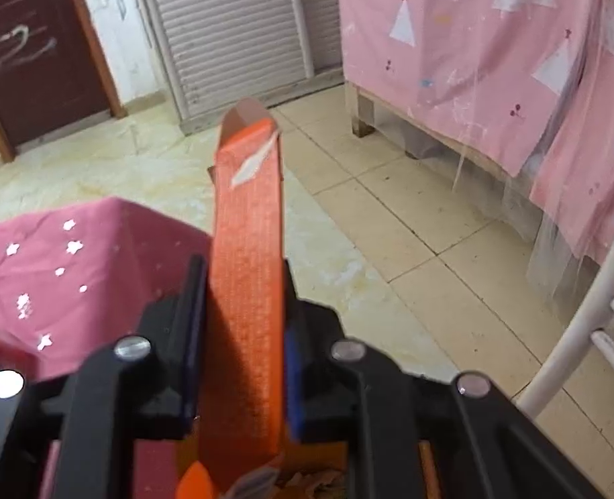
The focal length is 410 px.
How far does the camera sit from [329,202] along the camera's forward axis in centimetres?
149.8

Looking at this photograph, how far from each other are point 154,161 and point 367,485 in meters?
2.014

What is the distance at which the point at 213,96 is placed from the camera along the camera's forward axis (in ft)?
6.401

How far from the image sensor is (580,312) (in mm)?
289

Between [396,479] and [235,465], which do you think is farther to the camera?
[235,465]

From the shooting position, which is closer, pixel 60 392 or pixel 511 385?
pixel 60 392

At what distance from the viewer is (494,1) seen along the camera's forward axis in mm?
905

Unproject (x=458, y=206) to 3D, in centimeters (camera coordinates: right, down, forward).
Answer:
(53.6, -13.1, 138.3)

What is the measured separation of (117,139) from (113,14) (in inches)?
30.18

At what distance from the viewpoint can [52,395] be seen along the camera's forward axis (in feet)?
0.228

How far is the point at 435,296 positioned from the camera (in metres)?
1.142

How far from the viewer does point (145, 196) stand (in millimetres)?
1679

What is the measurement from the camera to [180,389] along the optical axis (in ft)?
0.251

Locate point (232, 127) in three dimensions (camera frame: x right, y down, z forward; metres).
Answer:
(-0.024, -0.040, 0.128)

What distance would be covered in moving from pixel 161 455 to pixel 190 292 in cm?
21.9

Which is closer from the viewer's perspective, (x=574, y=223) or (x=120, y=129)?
(x=574, y=223)

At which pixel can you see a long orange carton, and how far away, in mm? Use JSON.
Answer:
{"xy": [247, 302], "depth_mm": 97}

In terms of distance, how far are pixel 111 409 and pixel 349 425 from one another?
0.142 feet
